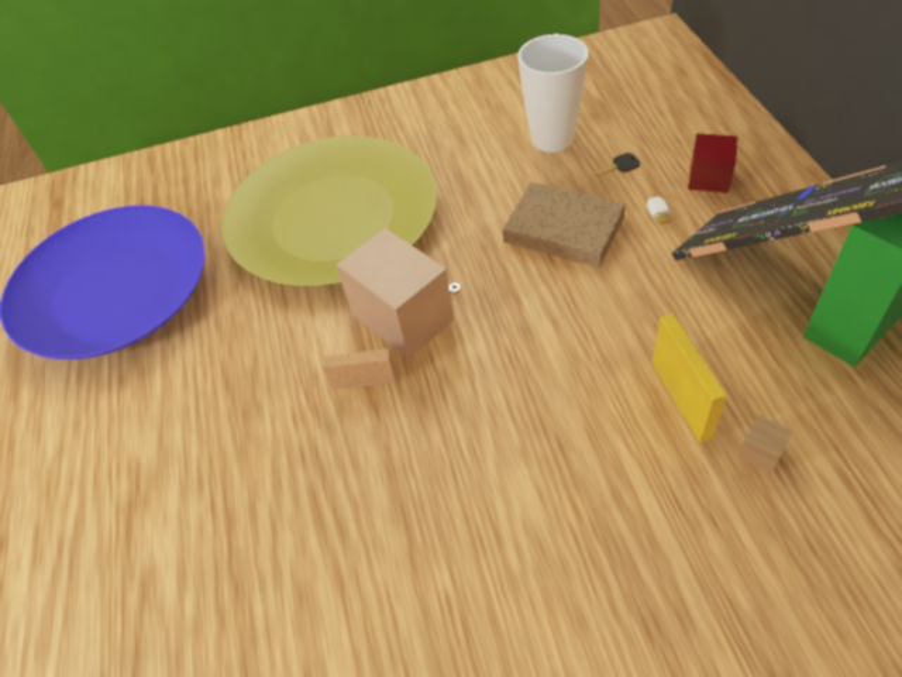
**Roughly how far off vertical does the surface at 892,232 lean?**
90 degrees.

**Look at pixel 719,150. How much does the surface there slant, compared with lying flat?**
0 degrees.

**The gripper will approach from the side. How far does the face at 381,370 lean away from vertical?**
0 degrees.

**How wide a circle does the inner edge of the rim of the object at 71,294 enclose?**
20.7 cm.

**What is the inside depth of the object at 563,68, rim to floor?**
10.5 cm.

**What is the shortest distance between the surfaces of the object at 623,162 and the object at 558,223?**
5.2 cm.

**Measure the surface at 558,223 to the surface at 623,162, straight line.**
13.4 cm.

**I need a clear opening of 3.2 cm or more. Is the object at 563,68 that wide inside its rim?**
Yes.

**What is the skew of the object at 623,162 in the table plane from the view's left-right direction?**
22 degrees.

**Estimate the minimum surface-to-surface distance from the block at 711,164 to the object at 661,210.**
3.6 cm.

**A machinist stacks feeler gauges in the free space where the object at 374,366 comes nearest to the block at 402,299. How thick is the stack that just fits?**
1.8 cm.

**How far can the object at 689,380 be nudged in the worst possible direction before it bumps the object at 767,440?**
2.3 cm.

